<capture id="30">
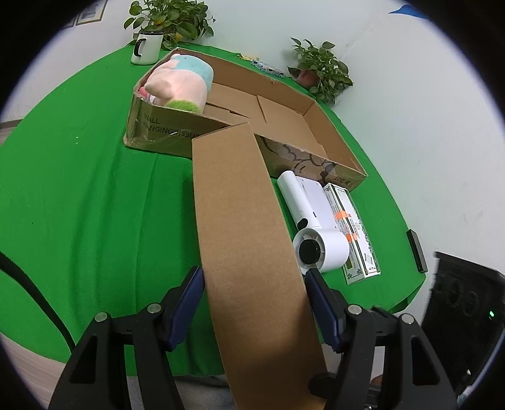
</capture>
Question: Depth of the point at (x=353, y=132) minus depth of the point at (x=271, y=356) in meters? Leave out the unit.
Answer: 0.802

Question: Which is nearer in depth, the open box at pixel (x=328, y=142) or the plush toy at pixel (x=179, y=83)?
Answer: plush toy

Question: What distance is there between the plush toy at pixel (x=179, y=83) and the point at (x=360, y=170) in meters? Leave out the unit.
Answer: 0.383

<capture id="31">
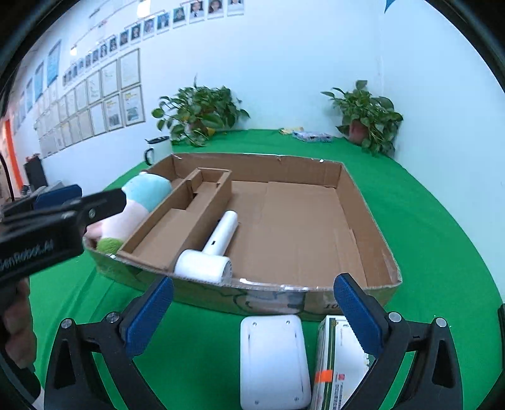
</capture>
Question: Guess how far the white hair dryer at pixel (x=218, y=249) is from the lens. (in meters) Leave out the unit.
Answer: 0.244

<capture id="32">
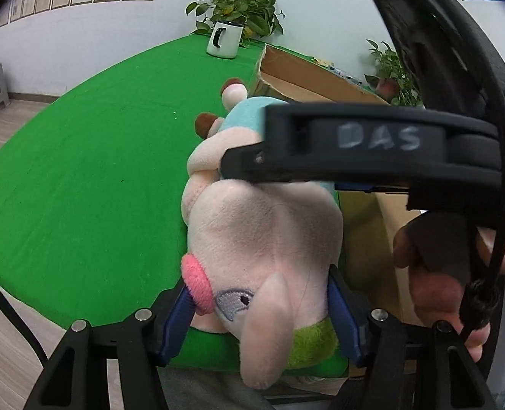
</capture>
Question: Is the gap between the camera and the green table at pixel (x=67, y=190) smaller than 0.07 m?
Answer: No.

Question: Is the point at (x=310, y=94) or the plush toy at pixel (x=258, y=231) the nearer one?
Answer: plush toy at pixel (x=258, y=231)

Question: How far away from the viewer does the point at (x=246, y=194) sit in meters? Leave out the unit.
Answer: 0.090

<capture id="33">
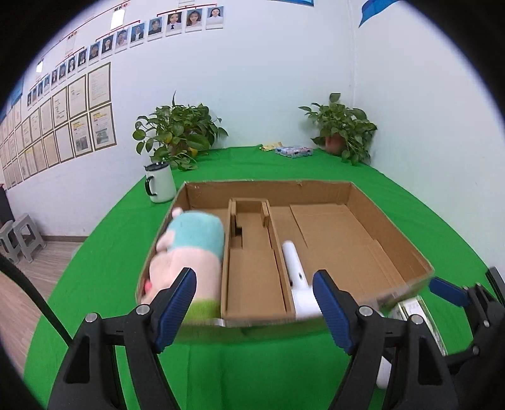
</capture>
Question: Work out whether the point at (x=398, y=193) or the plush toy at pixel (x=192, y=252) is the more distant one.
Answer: point at (x=398, y=193)

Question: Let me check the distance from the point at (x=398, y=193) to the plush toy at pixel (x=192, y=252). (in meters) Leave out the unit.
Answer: 0.817

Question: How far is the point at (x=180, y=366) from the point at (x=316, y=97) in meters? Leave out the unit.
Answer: 1.385

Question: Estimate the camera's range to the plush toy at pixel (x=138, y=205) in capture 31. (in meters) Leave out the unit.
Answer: 0.249

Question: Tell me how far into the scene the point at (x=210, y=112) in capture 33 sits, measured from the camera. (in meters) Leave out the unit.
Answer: 1.059

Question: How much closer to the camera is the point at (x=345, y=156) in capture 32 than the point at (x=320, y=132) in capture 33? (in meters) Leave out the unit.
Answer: 0.966

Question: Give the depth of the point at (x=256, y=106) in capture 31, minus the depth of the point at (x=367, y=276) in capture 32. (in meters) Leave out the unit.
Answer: 0.899

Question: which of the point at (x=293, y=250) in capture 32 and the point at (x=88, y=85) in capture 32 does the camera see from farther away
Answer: point at (x=88, y=85) in capture 32

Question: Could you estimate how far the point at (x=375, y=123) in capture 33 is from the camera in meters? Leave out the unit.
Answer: 0.848

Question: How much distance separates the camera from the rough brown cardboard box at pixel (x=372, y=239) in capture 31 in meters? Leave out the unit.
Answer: 0.235

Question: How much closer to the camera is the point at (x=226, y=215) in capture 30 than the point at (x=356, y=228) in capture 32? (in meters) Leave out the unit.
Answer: 0.079

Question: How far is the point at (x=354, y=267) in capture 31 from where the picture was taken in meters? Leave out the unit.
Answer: 0.255

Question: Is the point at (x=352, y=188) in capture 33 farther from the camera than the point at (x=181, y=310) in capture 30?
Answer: Yes.

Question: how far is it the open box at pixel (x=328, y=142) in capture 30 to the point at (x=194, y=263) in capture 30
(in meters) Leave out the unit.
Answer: 0.456

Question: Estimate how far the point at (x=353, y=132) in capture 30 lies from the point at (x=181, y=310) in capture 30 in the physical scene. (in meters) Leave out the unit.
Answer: 1.121

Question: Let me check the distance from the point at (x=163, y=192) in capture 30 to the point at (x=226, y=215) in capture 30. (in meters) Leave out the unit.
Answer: 0.122

